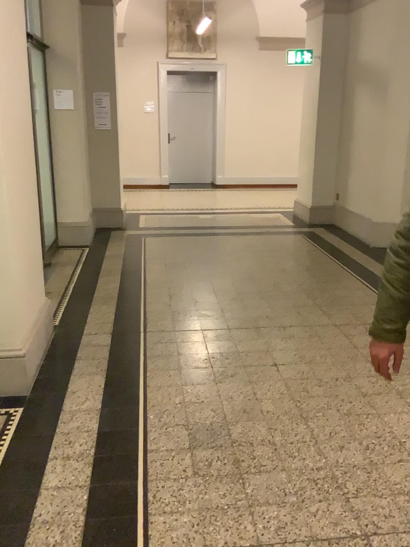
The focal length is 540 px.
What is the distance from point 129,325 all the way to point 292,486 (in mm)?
1963

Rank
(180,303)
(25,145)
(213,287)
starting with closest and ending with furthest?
(25,145) < (180,303) < (213,287)

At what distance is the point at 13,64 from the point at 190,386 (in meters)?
2.01

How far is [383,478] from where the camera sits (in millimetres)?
2334

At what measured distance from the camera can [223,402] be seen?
2940mm

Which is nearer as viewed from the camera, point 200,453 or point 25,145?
point 200,453

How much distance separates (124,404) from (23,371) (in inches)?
24.1

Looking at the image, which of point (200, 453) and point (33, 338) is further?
point (33, 338)

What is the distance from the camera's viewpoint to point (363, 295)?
474 centimetres

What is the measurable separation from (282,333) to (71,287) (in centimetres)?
191

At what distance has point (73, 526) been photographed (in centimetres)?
207

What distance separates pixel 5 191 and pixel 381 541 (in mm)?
2340

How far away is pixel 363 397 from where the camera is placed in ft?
9.80

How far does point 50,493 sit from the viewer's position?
224 cm

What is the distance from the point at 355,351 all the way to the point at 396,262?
215 cm

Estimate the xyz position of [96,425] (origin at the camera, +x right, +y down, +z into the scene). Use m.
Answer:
(-0.54, 0.75, 2.73)

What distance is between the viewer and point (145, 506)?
85.5 inches

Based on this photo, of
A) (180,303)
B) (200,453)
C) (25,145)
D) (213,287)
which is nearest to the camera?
(200,453)

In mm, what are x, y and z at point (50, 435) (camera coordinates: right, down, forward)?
(-737, 774, 2630)

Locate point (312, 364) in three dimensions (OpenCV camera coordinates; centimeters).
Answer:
(68, 57, 339)

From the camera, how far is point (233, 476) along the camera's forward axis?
7.68 ft

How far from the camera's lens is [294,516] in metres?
2.11
